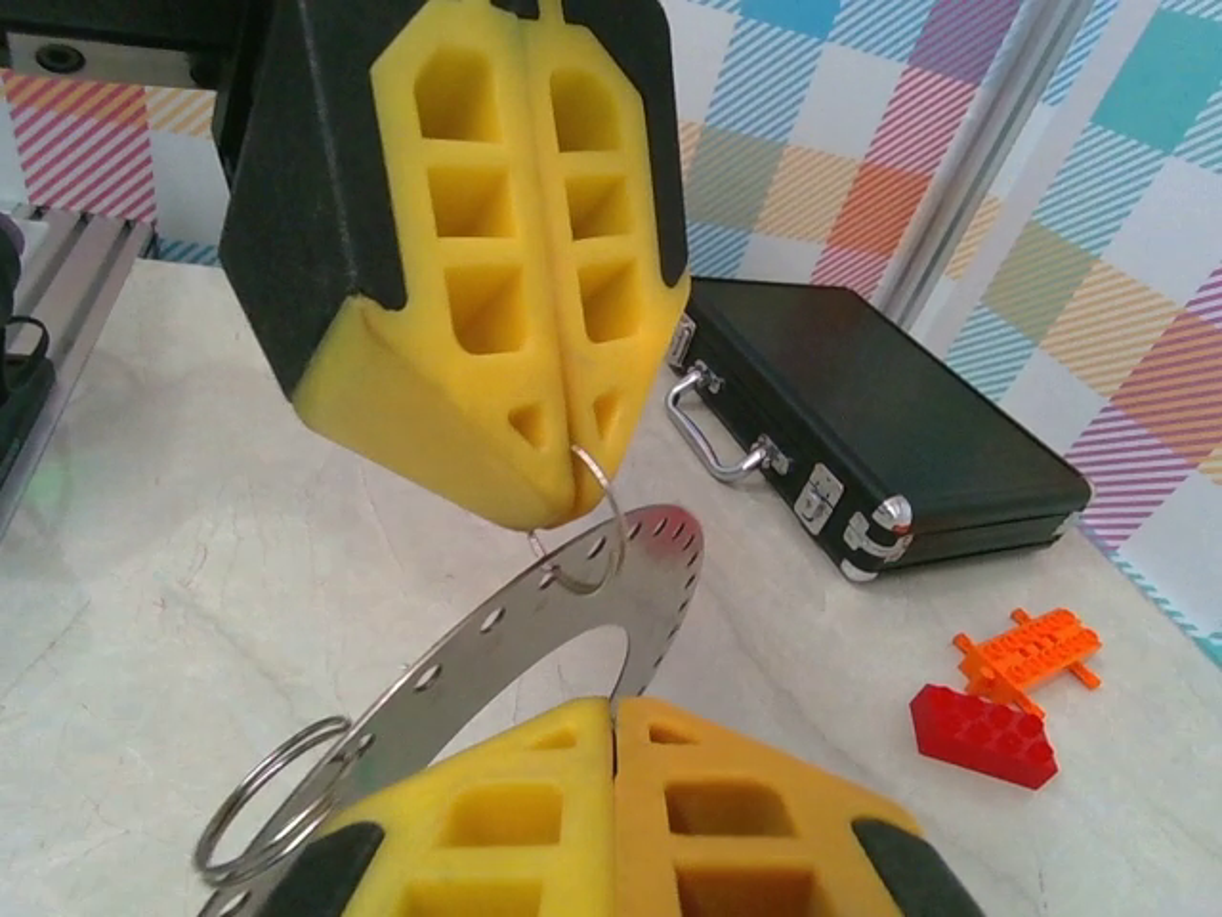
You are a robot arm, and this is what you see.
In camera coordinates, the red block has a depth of 0.371 meters.
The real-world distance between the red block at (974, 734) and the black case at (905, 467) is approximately 0.165 meters.
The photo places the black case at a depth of 0.469 meters.
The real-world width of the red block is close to 0.036 meters.
